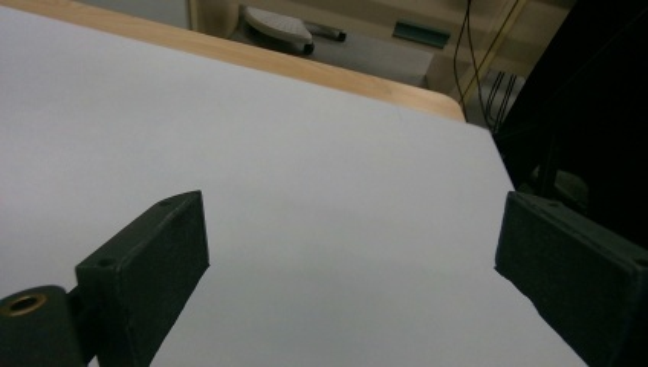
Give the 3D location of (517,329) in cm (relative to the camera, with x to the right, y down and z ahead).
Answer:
(11.0, 8.3, 18.7)

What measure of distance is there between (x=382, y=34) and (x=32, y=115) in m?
1.243

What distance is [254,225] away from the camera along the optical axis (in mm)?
200

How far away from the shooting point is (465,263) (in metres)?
0.212

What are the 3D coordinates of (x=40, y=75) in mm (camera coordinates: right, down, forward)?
(-225, -86, 263)

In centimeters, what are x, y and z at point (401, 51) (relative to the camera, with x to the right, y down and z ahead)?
(46.9, -79.6, 200.1)

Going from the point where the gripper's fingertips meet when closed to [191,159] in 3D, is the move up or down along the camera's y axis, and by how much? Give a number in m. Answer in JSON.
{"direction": "up", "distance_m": 0.023}

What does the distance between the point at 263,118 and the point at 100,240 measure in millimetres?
151

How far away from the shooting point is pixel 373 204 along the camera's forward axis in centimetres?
23.3

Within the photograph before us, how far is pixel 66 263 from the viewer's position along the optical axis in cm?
16.2

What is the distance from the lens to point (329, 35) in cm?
195.5

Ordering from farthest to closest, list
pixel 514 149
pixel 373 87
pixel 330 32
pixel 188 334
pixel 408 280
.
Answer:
pixel 330 32 > pixel 514 149 > pixel 373 87 > pixel 408 280 > pixel 188 334

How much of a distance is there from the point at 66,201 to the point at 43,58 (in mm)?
174

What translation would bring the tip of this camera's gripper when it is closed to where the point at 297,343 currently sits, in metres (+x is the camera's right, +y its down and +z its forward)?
(-0.021, 0.069, 0.045)

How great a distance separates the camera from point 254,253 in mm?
187

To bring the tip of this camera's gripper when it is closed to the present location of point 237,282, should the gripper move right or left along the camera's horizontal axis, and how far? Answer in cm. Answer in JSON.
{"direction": "left", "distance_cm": 5.4}

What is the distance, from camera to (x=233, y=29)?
1.756 meters

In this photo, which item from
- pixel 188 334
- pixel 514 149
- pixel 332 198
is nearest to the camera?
pixel 188 334

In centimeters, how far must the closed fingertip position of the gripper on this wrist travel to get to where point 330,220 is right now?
10.4

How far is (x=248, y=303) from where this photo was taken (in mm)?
166

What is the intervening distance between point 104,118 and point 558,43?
4.027ft

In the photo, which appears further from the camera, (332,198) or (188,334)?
(332,198)

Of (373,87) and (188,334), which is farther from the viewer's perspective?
(373,87)

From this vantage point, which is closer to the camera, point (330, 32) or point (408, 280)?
point (408, 280)

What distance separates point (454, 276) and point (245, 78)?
0.820 ft

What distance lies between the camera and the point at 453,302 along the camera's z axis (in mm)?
191

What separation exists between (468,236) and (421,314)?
77mm
